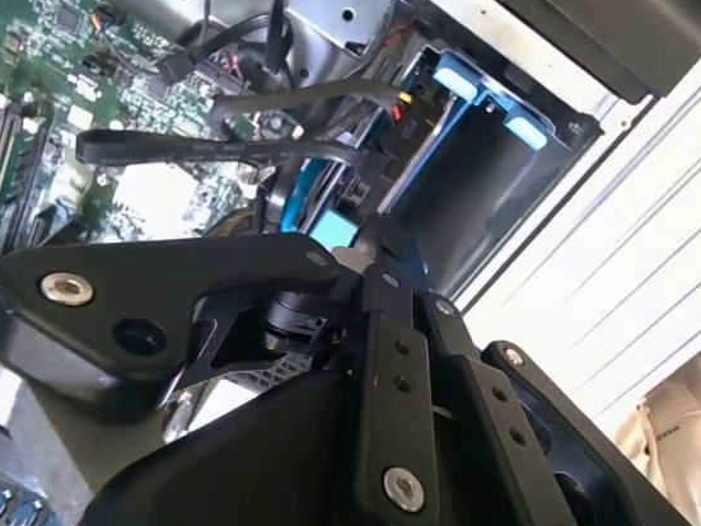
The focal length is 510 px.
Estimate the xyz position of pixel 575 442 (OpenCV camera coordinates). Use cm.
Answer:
(4.3, 3.5, 9.5)

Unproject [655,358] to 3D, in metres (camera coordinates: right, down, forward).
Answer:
(0.266, 0.084, 0.425)

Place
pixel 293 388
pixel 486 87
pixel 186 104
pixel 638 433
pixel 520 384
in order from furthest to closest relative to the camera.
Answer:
pixel 638 433, pixel 186 104, pixel 486 87, pixel 520 384, pixel 293 388

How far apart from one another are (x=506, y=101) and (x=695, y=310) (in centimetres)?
32.1

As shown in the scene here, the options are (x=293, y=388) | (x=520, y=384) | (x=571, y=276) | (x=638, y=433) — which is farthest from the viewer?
(x=638, y=433)

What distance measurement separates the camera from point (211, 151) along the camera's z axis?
0.573 feet

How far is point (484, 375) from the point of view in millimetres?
94

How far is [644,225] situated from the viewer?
0.363m

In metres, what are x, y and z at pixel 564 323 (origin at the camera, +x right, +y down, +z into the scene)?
(0.178, 0.050, 0.410)

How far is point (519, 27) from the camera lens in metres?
0.155

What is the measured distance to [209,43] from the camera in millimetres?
289

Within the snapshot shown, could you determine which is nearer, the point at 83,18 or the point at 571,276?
the point at 83,18

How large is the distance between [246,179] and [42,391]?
0.199 m

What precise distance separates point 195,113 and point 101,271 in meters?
0.269

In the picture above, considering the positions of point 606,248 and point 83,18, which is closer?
point 83,18

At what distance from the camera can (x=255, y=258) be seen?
10.1 centimetres

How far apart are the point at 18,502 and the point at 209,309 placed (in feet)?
1.167

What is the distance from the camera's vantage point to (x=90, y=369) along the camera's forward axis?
0.064 meters

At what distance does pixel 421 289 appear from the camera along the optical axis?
5.08 inches

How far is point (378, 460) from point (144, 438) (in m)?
0.032

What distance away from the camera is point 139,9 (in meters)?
0.305

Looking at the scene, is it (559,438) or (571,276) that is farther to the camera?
(571,276)

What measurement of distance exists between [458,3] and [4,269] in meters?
0.141
